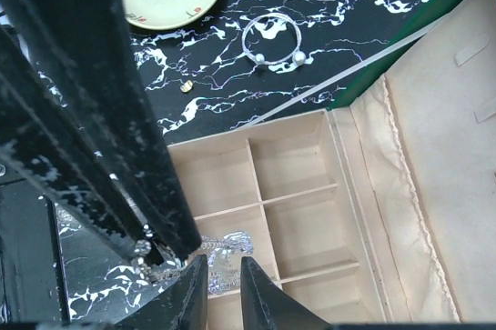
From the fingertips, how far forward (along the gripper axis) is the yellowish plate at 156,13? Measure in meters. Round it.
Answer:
0.38
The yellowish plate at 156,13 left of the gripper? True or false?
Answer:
true
